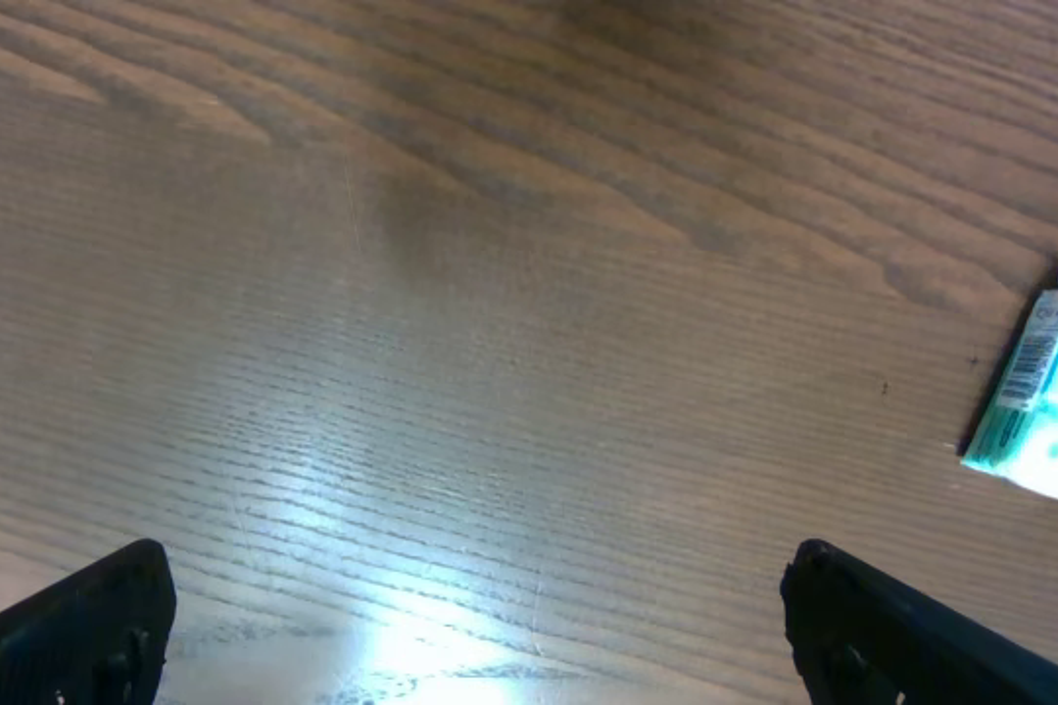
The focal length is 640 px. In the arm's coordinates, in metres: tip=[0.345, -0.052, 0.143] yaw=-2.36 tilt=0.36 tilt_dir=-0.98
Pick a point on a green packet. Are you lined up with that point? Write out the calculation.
Green packet: pixel (1031, 447)
Where the gripper would land: (443, 399)
Gap right in the picture ≈ 0.218 m
Gap up in the picture ≈ -0.012 m
Picture right, in the arm's axes = (cos(yaw), sin(yaw)) = (cos(-2.36), sin(-2.36)) = (-0.710, -0.704)
Picture up, in the arm's axes = (-sin(yaw), cos(yaw)) = (0.704, -0.710)
Move = gap right * picture right + gap up * picture up = 0.218 * (-0.710, -0.704) + (-0.012) * (0.704, -0.710) = (-0.163, -0.145) m
Goal = tip + move = (0.345, -0.052) + (-0.163, -0.145) = (0.182, -0.197) m
Length of the move = sqrt((-0.163)^2 + (-0.145)^2) = 0.218 m
Lined up (within 0.02 m)? 0.218 >= 0.02, so no
